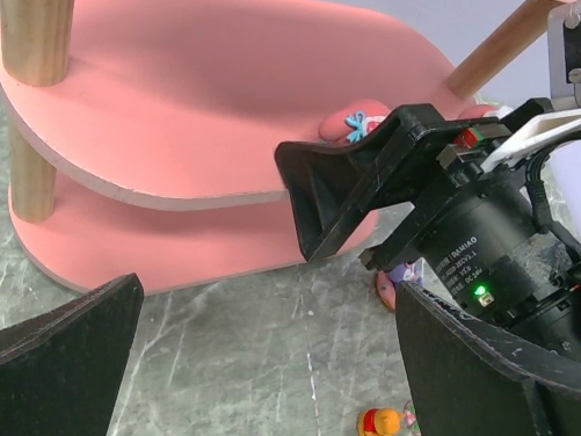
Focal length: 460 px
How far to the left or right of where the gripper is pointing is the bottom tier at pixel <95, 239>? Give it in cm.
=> left 15.5
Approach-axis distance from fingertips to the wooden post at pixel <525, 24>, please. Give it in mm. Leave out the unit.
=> 275
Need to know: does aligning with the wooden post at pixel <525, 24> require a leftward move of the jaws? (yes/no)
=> No.
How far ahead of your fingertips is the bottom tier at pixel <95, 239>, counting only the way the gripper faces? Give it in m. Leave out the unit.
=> 0.156
